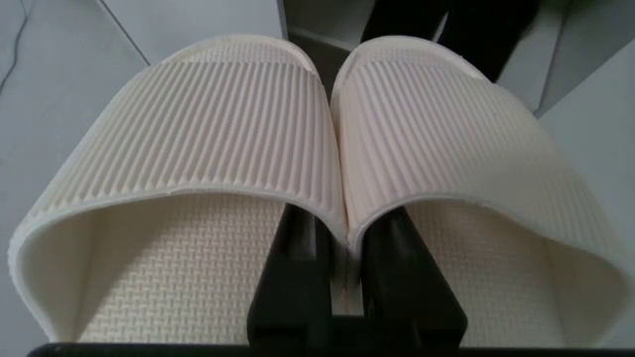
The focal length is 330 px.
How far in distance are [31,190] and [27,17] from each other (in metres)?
0.702

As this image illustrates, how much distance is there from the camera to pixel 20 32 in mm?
1131

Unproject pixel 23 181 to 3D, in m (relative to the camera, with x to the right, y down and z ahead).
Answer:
(-0.824, 0.016, 0.904)

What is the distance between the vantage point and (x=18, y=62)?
1.085 meters

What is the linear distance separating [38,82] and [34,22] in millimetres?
275

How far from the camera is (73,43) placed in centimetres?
108.2

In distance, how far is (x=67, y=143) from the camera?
3.040 ft

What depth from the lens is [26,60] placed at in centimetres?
108.4

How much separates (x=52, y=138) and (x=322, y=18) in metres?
0.919

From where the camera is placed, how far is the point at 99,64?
1.035 metres

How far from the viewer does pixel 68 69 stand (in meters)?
1.045

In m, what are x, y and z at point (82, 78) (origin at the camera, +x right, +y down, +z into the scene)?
(-0.743, -0.312, 1.025)

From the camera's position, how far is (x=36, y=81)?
1045 mm

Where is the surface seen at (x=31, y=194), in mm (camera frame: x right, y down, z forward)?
(-787, 52, 887)

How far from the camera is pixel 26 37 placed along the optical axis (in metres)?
1.120
